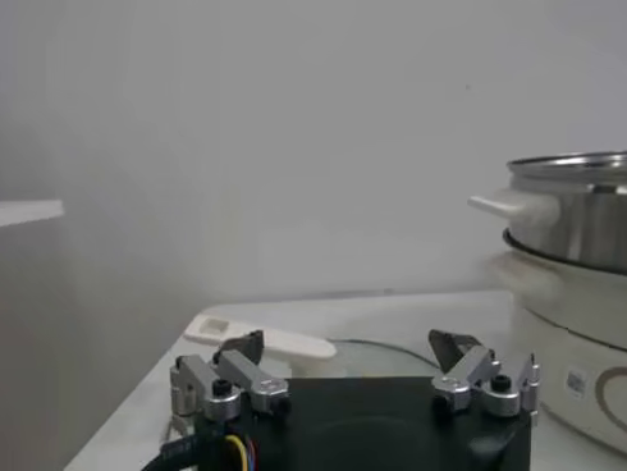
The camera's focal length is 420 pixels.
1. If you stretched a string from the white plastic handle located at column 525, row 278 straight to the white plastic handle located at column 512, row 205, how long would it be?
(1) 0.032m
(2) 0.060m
2
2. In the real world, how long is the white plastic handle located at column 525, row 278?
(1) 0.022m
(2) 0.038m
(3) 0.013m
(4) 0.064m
4
